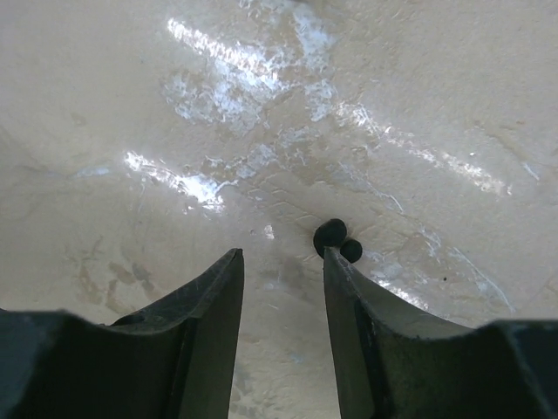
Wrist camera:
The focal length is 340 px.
Q1. Need depth of point (271, 362) from the camera. I need it in cm. Format: JSON
A1. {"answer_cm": 21.1}

Q2. Need depth of point (312, 45) from the camera. I need it in cm. Format: JSON
A2. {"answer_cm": 17.8}

Q3. Need depth of point (180, 195) from the camera. I need it in cm. Format: JSON
A3. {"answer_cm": 20.1}

Q4. Need depth of point (459, 26) from the camera. I need it in cm. Format: JSON
A4. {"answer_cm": 16.7}

Q5. Need depth of point (94, 209) from the camera. I need it in cm. Format: JSON
A5. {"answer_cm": 21.1}

Q6. Need depth of point (399, 216) from the camera. I need it in cm. Format: JSON
A6. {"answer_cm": 18.6}

Q7. Depth of point (255, 285) from the viewer, in cm? Format: JSON
A7. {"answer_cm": 20.4}

